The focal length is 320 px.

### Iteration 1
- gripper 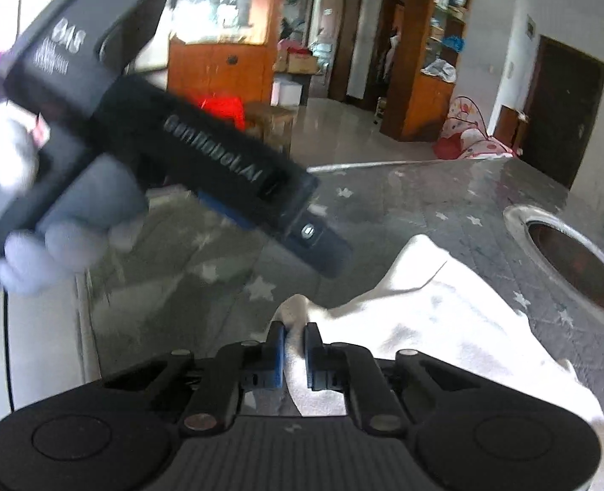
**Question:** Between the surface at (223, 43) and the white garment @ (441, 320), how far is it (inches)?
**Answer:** about 80.5 inches


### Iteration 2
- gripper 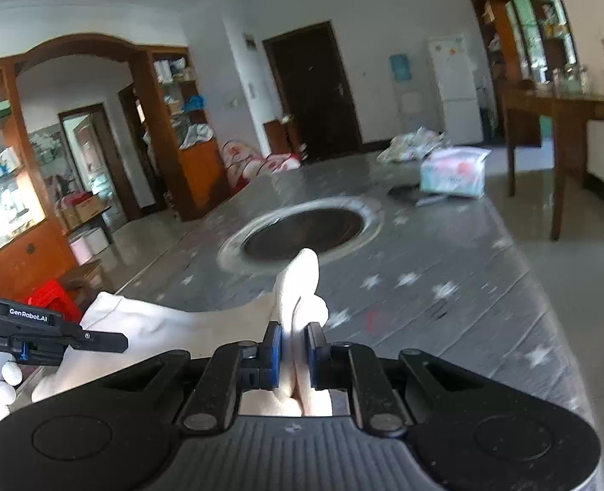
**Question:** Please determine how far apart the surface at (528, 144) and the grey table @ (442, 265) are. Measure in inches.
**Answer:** about 152.8 inches

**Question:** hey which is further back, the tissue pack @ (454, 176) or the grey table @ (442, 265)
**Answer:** the tissue pack


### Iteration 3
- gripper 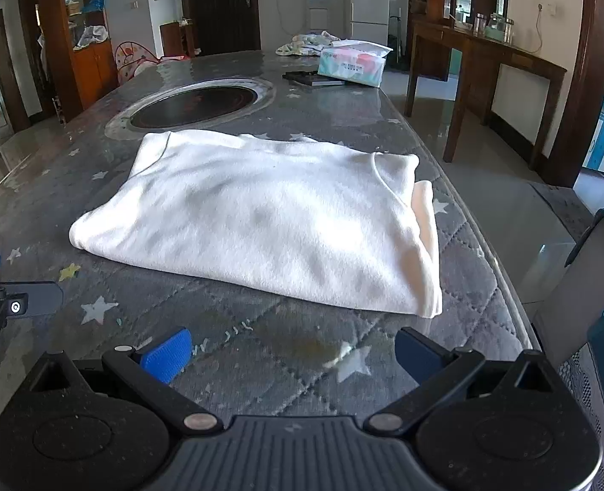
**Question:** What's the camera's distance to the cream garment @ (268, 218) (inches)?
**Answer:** about 8.1 inches

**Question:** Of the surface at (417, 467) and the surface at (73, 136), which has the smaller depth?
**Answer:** the surface at (417, 467)

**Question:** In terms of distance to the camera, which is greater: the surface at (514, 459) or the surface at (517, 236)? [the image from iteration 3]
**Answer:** the surface at (517, 236)

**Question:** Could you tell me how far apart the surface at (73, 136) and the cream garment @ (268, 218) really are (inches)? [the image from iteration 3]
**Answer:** about 20.2 inches

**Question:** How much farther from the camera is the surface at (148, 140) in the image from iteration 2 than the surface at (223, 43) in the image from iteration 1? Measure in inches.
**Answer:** 66.5 inches

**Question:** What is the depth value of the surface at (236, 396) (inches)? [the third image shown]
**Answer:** about 5.8 inches

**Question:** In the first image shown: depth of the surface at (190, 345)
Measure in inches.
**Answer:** about 6.9 inches

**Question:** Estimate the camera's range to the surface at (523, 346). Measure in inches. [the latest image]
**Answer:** about 6.2 inches

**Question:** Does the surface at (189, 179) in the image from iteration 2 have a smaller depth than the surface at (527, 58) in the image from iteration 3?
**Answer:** no

